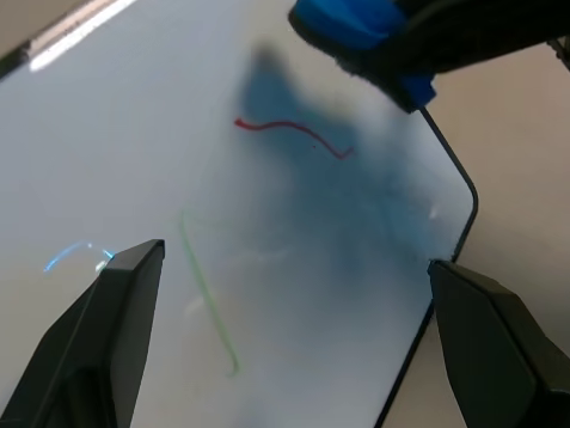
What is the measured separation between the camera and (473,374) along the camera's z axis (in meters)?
0.100

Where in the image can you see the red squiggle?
(296, 127)

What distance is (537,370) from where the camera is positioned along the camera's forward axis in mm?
81

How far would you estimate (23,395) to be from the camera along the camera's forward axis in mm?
68

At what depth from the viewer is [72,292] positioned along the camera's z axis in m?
0.186

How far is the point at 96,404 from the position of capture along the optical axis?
0.257 ft

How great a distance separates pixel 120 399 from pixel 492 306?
75 millimetres

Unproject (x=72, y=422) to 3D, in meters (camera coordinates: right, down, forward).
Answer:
(-0.035, 0.035, 0.074)

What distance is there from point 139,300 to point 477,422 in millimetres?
74

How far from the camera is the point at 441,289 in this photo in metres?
0.118

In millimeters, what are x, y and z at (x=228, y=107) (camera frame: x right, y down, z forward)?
(-30, -57, 256)

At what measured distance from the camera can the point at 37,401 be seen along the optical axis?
0.067 m

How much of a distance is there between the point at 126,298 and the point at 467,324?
73 mm

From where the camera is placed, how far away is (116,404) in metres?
0.081
